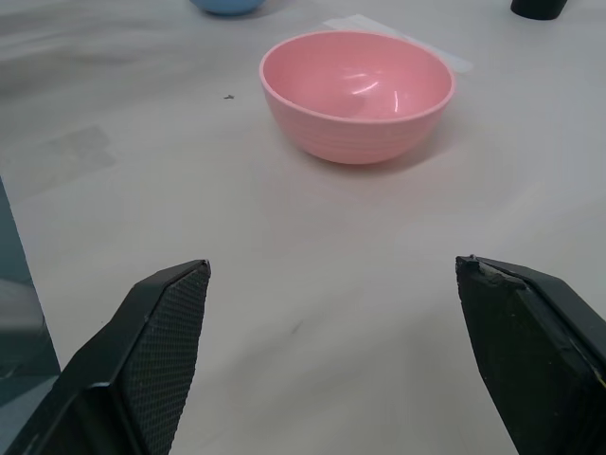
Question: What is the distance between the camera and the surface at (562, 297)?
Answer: 6.9 centimetres

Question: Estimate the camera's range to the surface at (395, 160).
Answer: 28.1 centimetres

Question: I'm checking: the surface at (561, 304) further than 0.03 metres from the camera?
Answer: yes

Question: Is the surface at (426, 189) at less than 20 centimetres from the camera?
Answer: no

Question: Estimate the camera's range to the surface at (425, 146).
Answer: 29.2 centimetres

